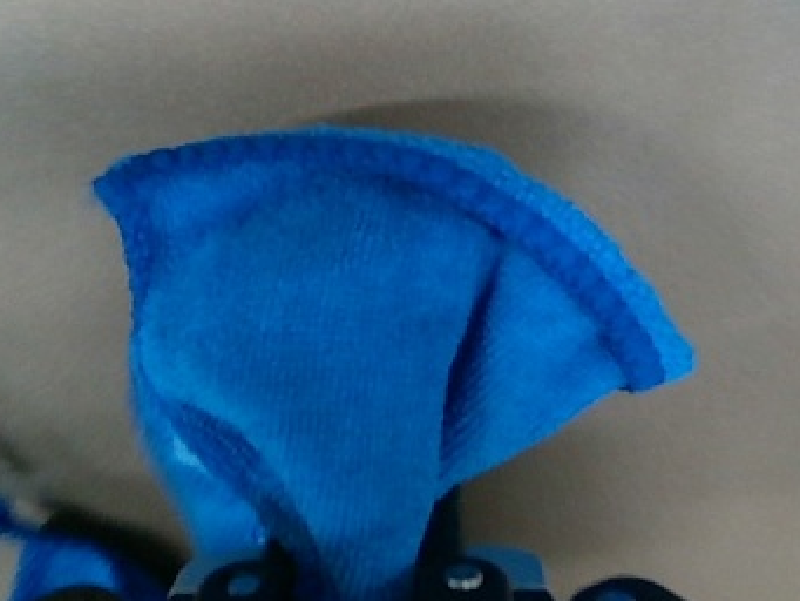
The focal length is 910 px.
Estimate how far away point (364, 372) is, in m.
0.135
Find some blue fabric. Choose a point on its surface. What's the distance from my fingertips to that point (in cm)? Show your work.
Where the fingertips would meet: pixel (375, 508), depth ≈ 16.4 cm
Blue fabric: pixel (374, 313), depth ≈ 13.8 cm
Ahead = object depth - fingertip depth = 13.8 - 16.4 = -2.6 cm
Right of the fingertips ≈ 0.2 cm
Down from the fingertips ≈ -3.9 cm
Distance = √(ahead² + right² + down²) = √((-2.6)² + 0.2² + (-3.9)²) = 4.7 cm
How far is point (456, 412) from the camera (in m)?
0.142
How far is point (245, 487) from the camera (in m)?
0.136
